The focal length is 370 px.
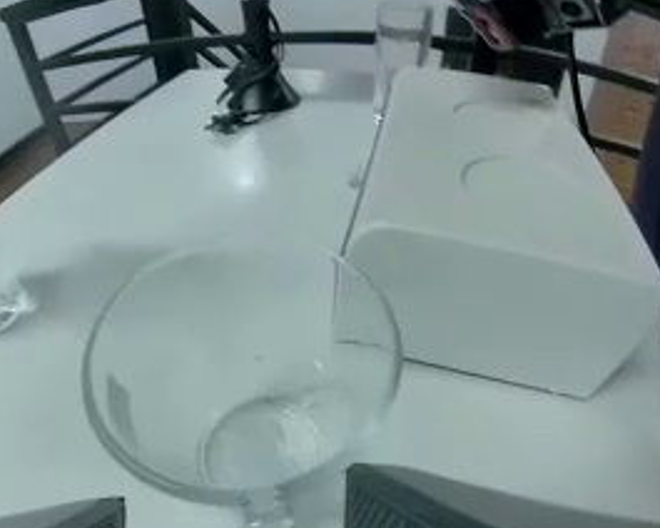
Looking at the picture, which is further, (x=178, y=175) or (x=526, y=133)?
(x=178, y=175)

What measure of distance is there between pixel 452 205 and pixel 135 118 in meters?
0.464

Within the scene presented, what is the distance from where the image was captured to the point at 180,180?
0.333 meters

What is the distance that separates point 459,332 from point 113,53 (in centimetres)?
123.4

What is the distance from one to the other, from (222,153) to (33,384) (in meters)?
0.290

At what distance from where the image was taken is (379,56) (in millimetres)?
386

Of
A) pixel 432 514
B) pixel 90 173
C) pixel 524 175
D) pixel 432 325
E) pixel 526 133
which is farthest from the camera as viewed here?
pixel 90 173

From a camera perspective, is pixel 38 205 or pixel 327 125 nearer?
pixel 38 205

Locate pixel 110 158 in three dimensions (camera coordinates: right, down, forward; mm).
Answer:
(-241, -126, 371)

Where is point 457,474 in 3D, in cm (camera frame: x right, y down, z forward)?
(6.1, 9.2, 15.7)

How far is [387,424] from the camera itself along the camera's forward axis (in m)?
0.172

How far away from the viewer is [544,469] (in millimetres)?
160

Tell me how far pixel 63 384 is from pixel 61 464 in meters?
0.049

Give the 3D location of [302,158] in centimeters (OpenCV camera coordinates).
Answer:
(-2.5, -10.5, 37.1)

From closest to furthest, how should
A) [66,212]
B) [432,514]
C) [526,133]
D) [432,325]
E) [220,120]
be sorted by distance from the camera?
[432,514]
[432,325]
[526,133]
[66,212]
[220,120]

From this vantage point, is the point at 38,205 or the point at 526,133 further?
the point at 38,205

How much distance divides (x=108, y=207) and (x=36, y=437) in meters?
0.217

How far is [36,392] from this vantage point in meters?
0.162

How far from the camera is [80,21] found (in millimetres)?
1937

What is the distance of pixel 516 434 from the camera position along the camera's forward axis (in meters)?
0.173

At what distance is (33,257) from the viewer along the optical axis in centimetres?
24.4

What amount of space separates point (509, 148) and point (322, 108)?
0.988 ft

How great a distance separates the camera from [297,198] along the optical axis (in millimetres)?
316
